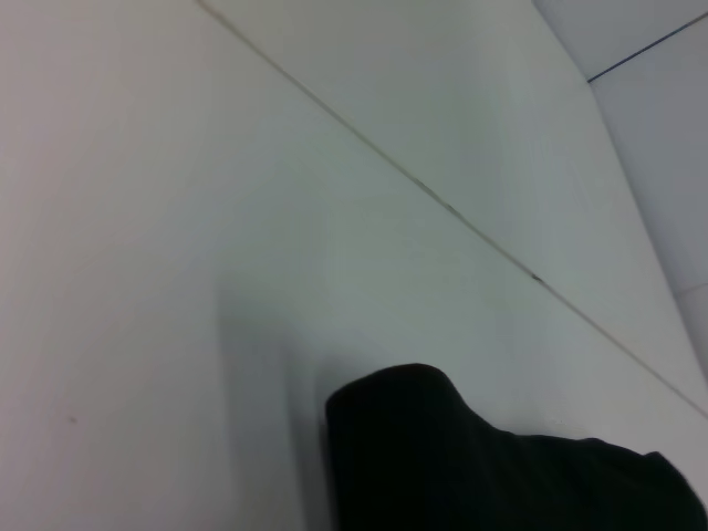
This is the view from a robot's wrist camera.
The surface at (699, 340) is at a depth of 77.8 cm.
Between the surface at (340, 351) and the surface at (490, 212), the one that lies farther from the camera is the surface at (490, 212).
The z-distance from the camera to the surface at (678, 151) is 86.5 cm.
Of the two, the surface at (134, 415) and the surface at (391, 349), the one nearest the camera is the surface at (134, 415).
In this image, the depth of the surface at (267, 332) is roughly 21.6 cm.
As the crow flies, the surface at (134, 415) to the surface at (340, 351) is 9.3 cm.
